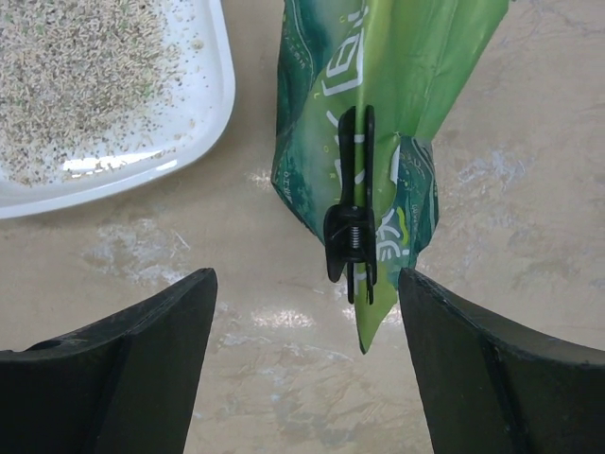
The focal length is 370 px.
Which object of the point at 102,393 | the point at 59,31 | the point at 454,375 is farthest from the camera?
the point at 59,31

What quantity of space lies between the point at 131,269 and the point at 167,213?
0.204 ft

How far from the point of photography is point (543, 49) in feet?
1.164

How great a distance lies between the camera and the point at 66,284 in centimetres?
34.2

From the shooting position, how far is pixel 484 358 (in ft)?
0.248

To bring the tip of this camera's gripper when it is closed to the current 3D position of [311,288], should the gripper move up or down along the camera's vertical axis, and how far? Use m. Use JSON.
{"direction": "down", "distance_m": 0.036}

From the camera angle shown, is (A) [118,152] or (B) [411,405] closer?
(A) [118,152]

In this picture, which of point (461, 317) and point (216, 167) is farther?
point (216, 167)

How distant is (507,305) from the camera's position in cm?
36.7

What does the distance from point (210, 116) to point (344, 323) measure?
0.231 metres

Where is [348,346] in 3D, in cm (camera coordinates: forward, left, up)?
(36.1, -3.7, -11.0)

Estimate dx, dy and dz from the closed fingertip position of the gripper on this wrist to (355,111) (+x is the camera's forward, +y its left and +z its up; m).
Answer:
(0.005, -0.020, 0.068)

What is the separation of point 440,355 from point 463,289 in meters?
0.287

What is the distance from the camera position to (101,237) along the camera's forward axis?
0.342 metres

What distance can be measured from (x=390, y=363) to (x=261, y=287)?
14.8cm

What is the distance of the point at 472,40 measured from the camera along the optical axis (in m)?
0.195

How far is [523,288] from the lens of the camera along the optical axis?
367mm

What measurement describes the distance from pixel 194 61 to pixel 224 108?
107mm

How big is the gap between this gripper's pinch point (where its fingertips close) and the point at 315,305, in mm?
214

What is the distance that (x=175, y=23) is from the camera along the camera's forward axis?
1.088ft

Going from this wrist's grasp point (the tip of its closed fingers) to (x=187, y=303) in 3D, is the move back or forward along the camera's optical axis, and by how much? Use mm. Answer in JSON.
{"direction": "back", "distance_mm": 35}

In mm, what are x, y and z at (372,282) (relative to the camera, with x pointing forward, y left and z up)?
(186, -31, -25)

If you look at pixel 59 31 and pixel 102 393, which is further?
pixel 59 31

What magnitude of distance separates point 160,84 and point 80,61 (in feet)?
0.237

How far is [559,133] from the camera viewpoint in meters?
0.360

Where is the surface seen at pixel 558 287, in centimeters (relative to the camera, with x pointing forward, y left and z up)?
(36.9, -24.9, -5.4)

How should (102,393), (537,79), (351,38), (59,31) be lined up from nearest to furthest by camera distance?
(102,393), (351,38), (59,31), (537,79)
